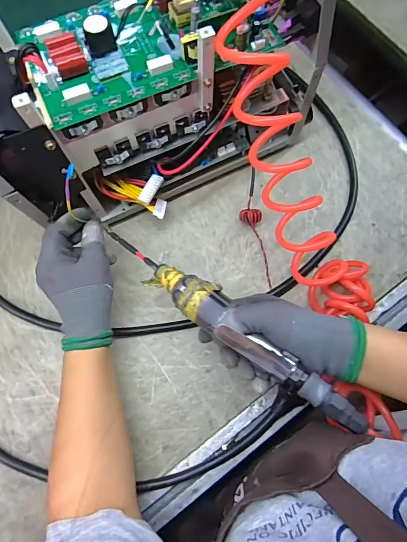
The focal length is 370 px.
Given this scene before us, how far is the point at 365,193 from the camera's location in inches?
19.69

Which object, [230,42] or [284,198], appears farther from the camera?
[284,198]

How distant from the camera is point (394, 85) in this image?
0.776 m

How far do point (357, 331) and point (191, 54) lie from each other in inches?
11.61

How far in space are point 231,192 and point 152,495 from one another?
380 millimetres

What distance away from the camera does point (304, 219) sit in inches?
19.78

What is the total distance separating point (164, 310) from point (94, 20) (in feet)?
1.032

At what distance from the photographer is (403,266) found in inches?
18.68

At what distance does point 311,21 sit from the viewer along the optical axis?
13.59 inches

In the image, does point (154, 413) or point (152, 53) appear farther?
point (154, 413)

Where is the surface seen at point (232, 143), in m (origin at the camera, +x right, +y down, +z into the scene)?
(0.039, -0.171, 0.486)

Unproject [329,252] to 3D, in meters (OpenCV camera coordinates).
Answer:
(0.167, -0.025, 0.487)

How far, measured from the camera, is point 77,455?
0.366 metres

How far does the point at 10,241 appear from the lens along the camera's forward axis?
514mm

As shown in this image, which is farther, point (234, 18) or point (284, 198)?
point (284, 198)

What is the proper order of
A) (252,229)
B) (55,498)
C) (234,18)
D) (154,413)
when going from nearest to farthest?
1. (234,18)
2. (55,498)
3. (154,413)
4. (252,229)

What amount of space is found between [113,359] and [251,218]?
0.807 ft

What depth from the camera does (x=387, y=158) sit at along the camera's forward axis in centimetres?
51.0

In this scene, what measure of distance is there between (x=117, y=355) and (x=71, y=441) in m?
0.116

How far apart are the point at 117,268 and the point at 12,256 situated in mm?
144

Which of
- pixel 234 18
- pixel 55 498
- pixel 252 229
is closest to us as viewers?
pixel 234 18

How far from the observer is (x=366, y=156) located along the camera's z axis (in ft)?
1.685

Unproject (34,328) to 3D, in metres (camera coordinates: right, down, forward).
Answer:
(-0.209, 0.070, 0.480)
